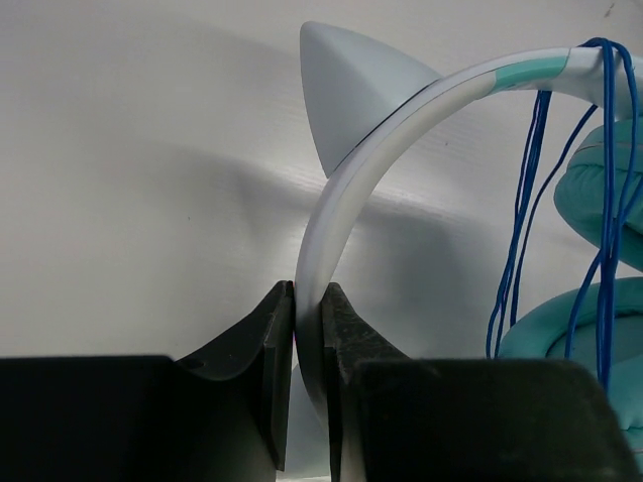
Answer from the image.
the spot at column 105, row 67 distance from viewpoint - 0.20m
range to the spot at column 621, row 111 - 0.13m
range the spot at column 588, row 171 to the spot at column 369, row 45 - 0.09m
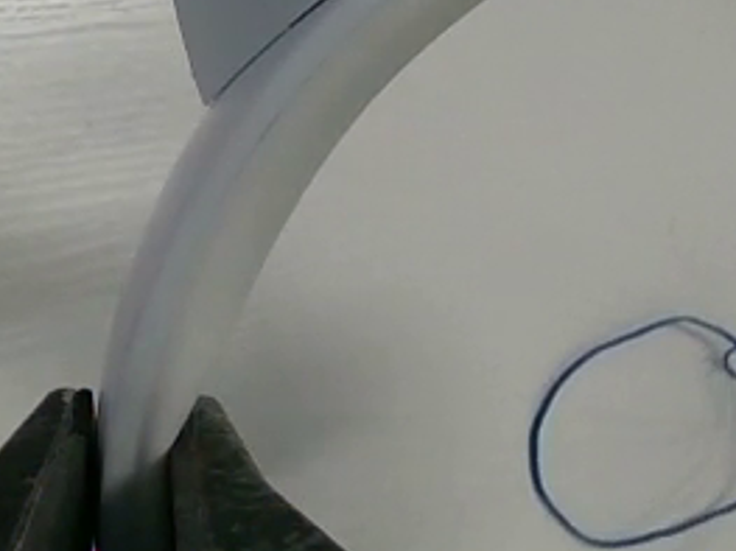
the spot at column 250, row 118 distance from viewpoint - 0.12m
range to the spot at column 348, row 65 - 0.12m
range the spot at column 712, row 309 to the spot at column 250, row 118 - 0.30m
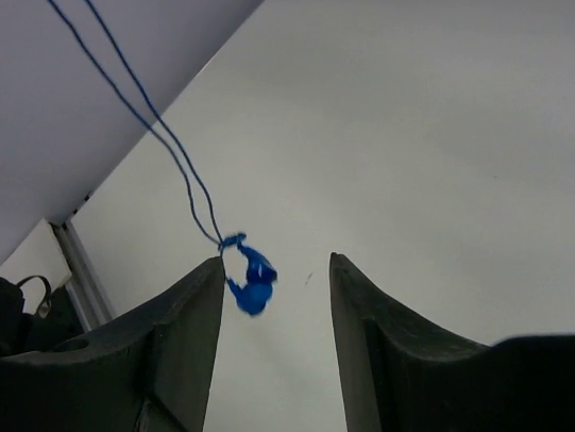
the spot at column 271, row 6 distance from viewpoint - 0.67m
range to the spot at column 175, row 404 - 0.09m
range the spot at column 87, row 245 to the spot at column 386, row 237 - 0.44m
